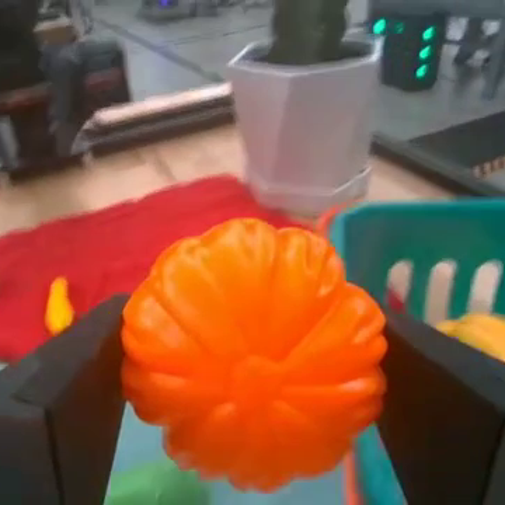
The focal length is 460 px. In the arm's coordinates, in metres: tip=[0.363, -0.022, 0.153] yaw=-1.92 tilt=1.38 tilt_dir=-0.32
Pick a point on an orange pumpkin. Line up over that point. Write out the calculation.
Orange pumpkin: pixel (246, 349)
Spot straight below the gripper: (245, 330)
Gap right in the picture ≈ 0.000 m
Gap up in the picture ≈ -0.022 m
Picture right, in the arm's axes = (cos(yaw), sin(yaw)) = (cos(-1.92), sin(-1.92)) = (-0.342, -0.940)
Picture up, in the arm's axes = (-sin(yaw), cos(yaw)) = (0.940, -0.342)
Move = gap right · picture right + gap up · picture up = 0.000 · (-0.342, -0.940) + (-0.022) · (0.940, -0.342) = (-0.021, 0.008) m
Goal = tip + move = (0.363, -0.022) + (-0.021, 0.008) = (0.342, -0.014) m
Distance to move = √((-0.021)² + 0.008²) = 0.022 m
Lined up already (within 0.02 m)? 0.022 ≥ 0.02, so no
